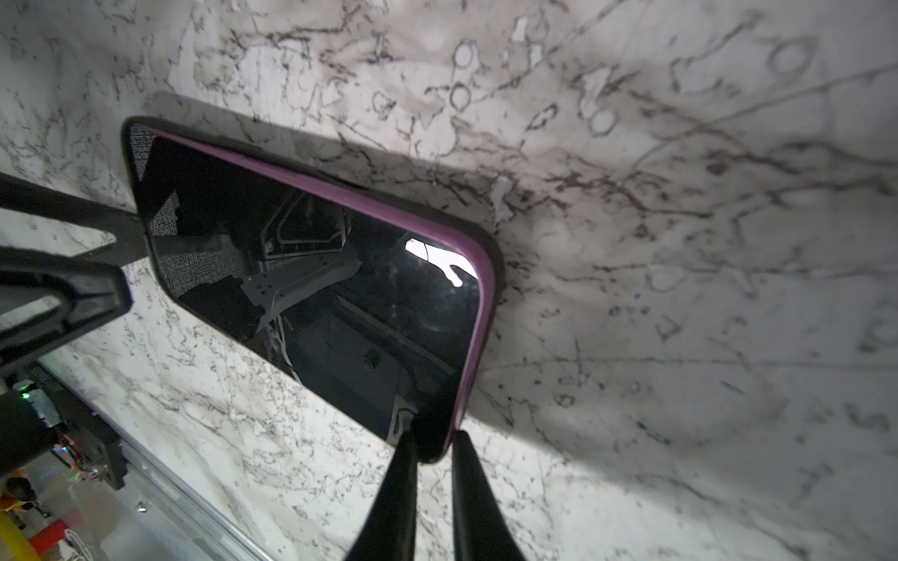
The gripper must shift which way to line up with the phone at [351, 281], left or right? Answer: Left
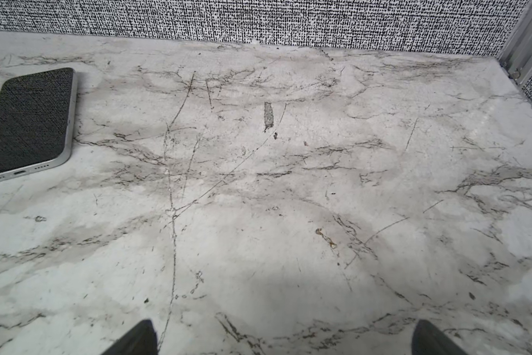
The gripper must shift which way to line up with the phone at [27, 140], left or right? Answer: Left
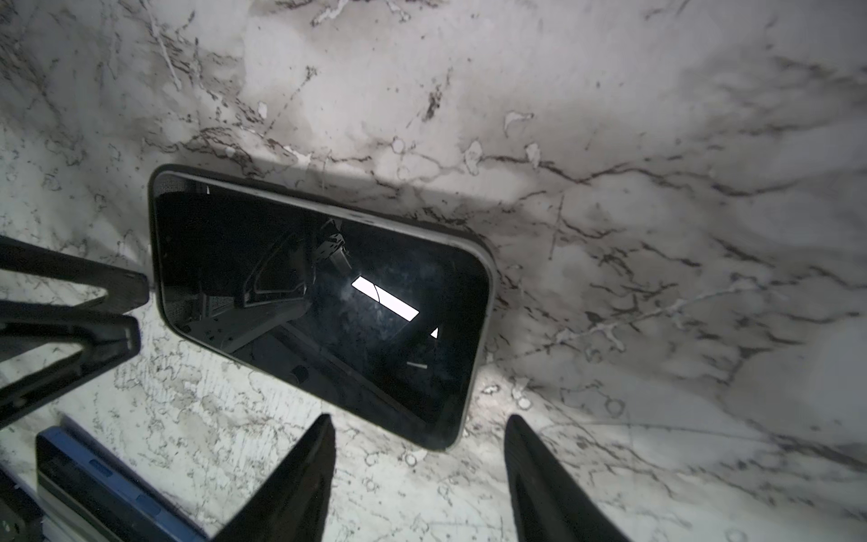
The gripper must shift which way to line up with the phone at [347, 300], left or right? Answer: Left
